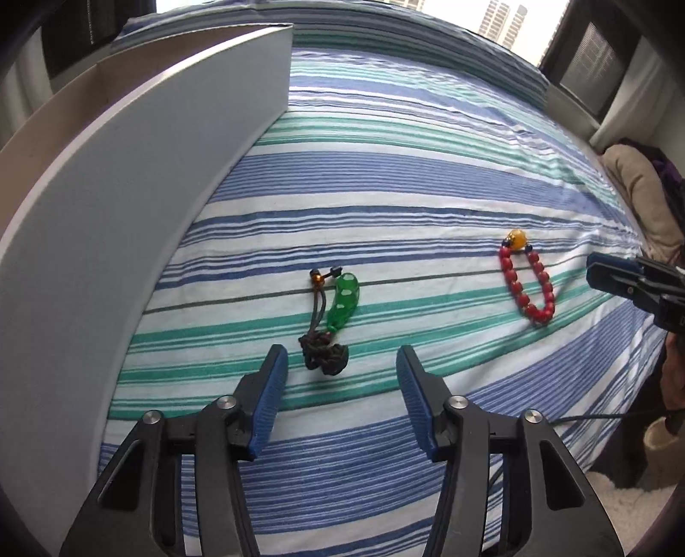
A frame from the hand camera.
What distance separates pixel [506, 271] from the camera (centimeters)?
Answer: About 17.6 cm.
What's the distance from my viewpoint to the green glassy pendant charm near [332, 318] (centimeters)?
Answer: About 14.0 cm.
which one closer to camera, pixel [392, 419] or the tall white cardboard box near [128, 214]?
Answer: The tall white cardboard box near [128, 214].
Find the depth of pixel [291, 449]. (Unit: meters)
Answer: About 0.108 m.
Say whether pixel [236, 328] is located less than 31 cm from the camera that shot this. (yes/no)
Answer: Yes.
